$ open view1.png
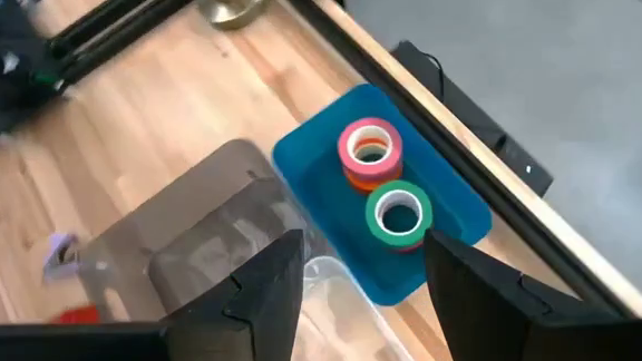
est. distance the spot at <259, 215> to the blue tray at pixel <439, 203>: 7.7 in
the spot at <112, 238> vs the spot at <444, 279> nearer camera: the spot at <444, 279>
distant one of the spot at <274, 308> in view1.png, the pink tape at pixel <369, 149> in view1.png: the pink tape at pixel <369, 149> in view1.png
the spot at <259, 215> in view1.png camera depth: 16.0 in
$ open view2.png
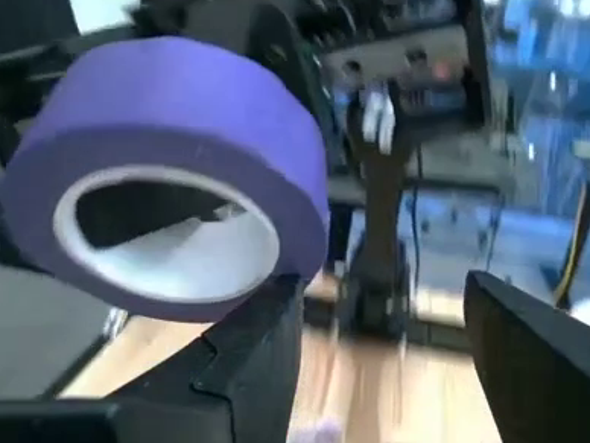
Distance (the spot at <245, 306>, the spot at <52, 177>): 1.9 in
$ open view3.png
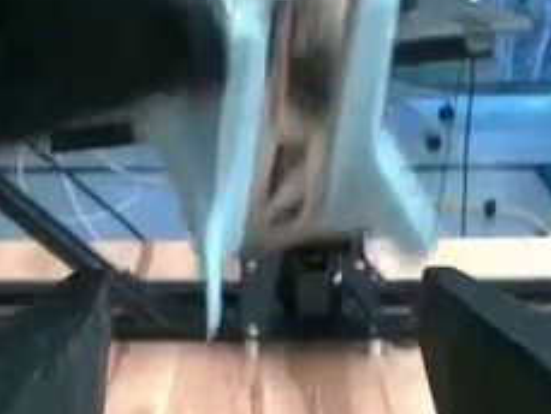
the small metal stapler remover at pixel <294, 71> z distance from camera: 3.8 in
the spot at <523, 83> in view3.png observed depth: 147.0 in
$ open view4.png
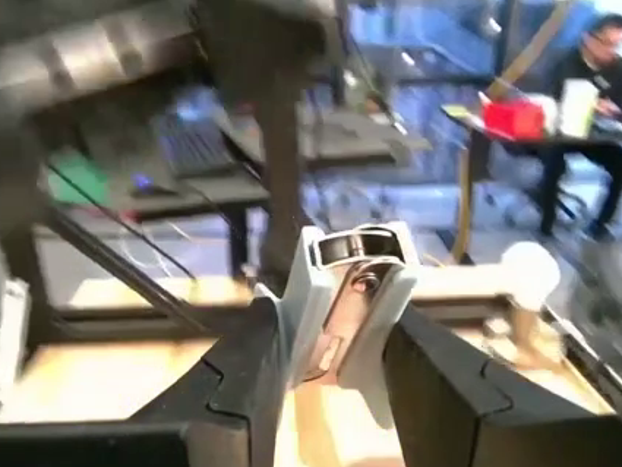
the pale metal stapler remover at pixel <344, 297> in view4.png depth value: 3.3 in
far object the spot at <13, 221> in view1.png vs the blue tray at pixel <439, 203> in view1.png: the spot at <13, 221> in view1.png
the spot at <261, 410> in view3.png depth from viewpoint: 24.7 in
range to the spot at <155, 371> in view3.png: 26.1 in
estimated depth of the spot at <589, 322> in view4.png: 65.1 in
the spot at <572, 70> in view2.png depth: 129.4 in
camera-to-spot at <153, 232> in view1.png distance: 14.9 in
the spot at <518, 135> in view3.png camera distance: 134.7 in
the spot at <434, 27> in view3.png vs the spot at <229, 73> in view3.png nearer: the spot at <229, 73> in view3.png
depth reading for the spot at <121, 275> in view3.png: 27.3 in
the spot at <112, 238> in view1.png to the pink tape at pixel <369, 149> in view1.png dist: 10.5 in
